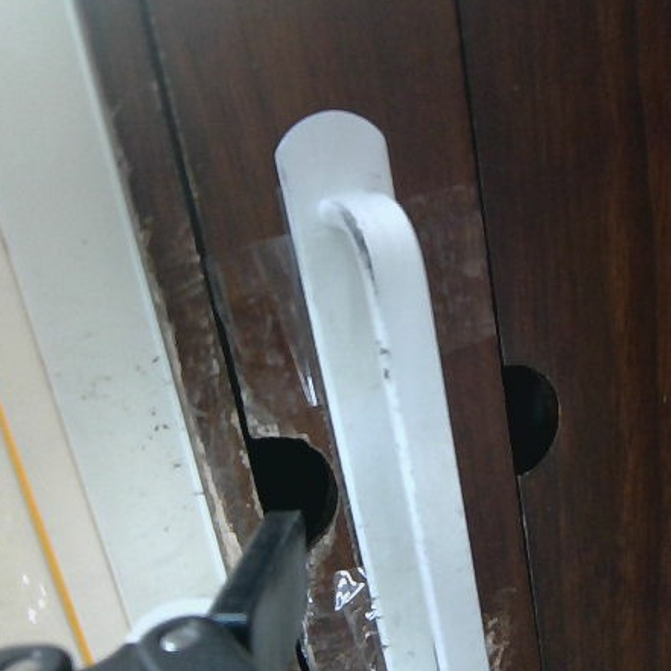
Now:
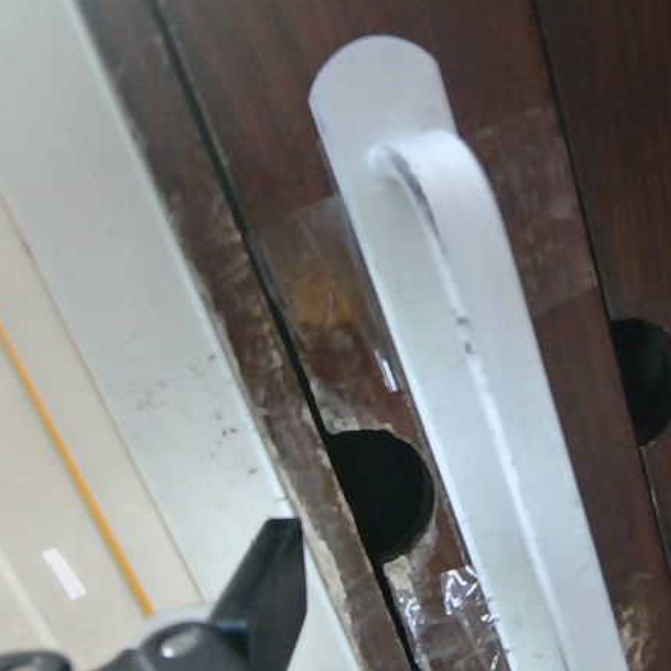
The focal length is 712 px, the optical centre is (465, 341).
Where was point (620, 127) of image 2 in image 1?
[526, 208]
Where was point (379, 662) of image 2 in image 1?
hidden
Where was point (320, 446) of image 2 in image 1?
[242, 448]
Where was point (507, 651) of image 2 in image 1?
[385, 647]
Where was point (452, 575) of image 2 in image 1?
[344, 575]
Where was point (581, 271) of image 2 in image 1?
[484, 322]
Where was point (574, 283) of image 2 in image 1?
[476, 331]
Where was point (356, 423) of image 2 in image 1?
[277, 431]
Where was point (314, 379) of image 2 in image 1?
[245, 388]
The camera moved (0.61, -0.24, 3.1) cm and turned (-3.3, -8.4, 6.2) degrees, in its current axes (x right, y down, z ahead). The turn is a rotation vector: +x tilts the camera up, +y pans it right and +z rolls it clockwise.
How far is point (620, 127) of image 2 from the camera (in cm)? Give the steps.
Same point in image 1: (526, 208)
Lens distortion: small
With the camera's turn undone = (526, 208) rotated by (3.3, 8.4, -6.2) degrees = (617, 150)
Disparity in y = 150 - 127 = 23 px
Pixels from centre = 150 - 341 = -191 px
Depth = (focal length * move down - pixels from centre * move ahead) / disparity = (712 * (-0.24) - (-191) * 3.1) / 23 = (-170.88 - (-592.1)) / 23 = 421.22 / 23 = 18.3 cm
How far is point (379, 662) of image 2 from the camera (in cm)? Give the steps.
Same point in image 1: hidden, so can't triangulate
Depth ≈ 18.6 cm
